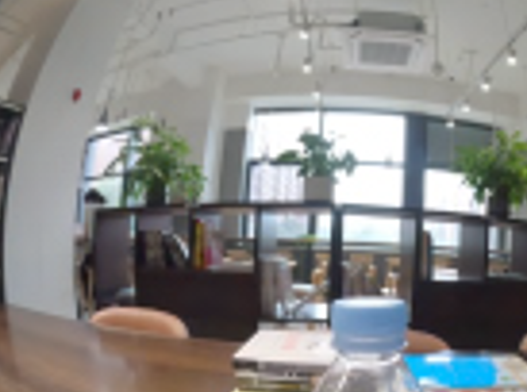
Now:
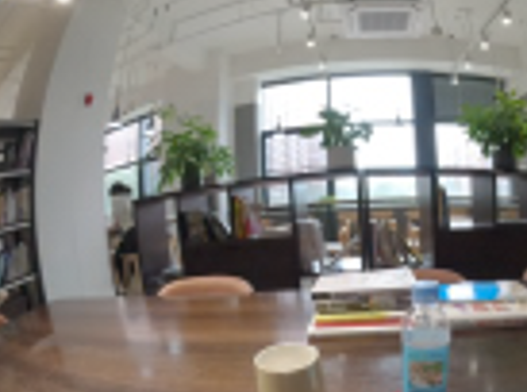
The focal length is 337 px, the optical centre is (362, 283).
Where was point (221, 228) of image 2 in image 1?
[179, 254]
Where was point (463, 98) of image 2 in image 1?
[457, 144]
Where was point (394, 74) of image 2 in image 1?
[389, 114]
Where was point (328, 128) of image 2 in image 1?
[311, 158]
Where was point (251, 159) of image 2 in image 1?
[235, 187]
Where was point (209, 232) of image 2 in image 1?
[167, 257]
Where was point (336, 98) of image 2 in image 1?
[327, 130]
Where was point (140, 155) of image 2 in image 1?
[126, 167]
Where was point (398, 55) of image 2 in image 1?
[395, 94]
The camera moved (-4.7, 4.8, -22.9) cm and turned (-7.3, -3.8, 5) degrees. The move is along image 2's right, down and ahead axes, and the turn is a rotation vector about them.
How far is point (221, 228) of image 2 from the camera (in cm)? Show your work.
Same point in image 1: (179, 254)
Lens distortion: too large to triangulate
Depth ≈ 191.2 cm
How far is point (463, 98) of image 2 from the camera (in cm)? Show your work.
Same point in image 1: (457, 144)
Lens distortion: too large to triangulate
Depth ≈ 574.1 cm
